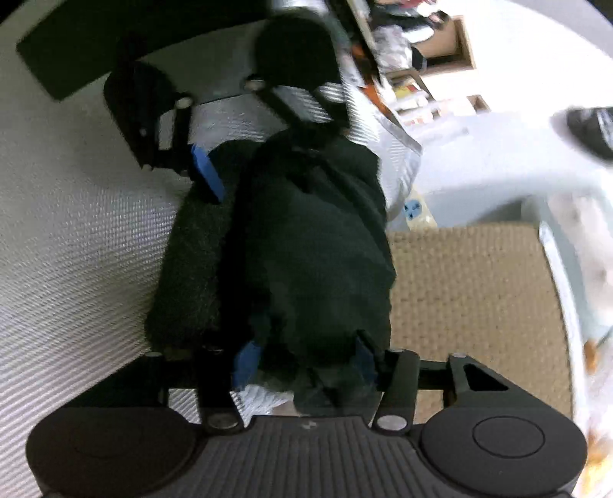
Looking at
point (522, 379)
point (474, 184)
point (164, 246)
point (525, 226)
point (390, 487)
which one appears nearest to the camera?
point (390, 487)

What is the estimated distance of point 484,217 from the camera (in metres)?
0.472

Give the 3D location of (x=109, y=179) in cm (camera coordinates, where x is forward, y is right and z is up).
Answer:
(15.2, -13.7, 6.1)

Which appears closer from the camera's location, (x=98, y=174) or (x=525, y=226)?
(x=98, y=174)

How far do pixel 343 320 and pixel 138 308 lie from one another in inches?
5.35

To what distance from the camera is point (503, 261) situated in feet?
1.033

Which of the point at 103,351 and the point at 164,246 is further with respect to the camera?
the point at 164,246

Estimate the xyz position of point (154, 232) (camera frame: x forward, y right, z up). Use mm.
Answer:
(186, -113, 27)

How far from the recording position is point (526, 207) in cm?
41.3

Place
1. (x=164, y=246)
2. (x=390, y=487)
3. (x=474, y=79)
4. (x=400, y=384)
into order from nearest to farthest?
(x=390, y=487)
(x=400, y=384)
(x=164, y=246)
(x=474, y=79)

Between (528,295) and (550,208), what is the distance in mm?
201

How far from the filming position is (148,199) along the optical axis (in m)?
0.182

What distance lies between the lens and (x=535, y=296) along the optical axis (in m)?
0.279

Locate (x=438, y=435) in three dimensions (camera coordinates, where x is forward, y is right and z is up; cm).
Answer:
(4.7, 2.6, -3.4)

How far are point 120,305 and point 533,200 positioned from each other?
61.1 centimetres

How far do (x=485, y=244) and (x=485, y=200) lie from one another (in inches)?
6.24

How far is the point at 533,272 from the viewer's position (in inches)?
11.50

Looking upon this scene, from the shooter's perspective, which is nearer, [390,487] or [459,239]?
[390,487]

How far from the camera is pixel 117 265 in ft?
0.511

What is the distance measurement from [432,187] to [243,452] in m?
0.480

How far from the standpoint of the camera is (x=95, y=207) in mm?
143

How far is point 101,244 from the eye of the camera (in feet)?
0.480

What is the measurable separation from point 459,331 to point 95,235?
0.369m
